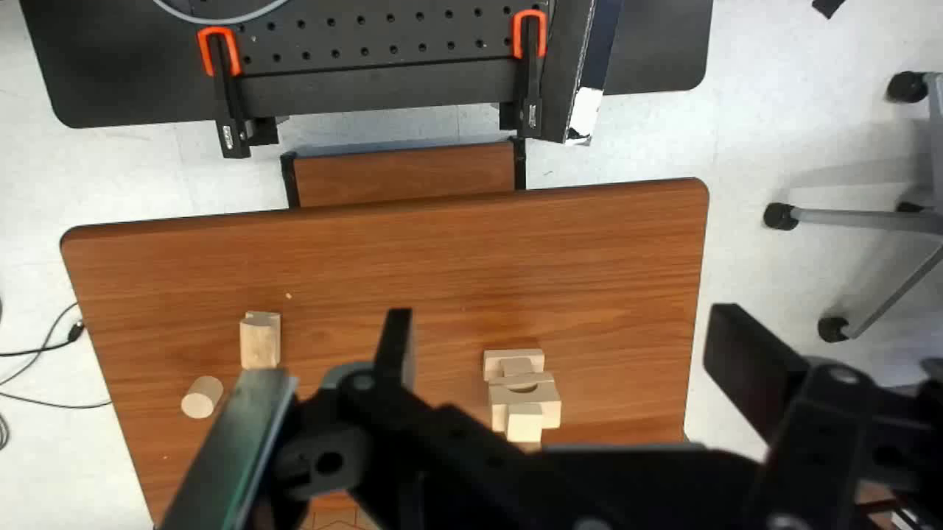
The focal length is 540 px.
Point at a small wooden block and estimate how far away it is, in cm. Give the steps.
Pixel: (260, 326)
Opposite edges: (240, 340), (280, 340)
Size in pixels = 280 − 240 = 40 px
Actual size ≈ 3.6 cm
Depth = focal length × actual size / size in pixels = 540 × 3.6 / 40 = 48.6 cm
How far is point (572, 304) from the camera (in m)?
0.549
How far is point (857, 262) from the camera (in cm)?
141.6
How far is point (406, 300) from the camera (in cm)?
53.1
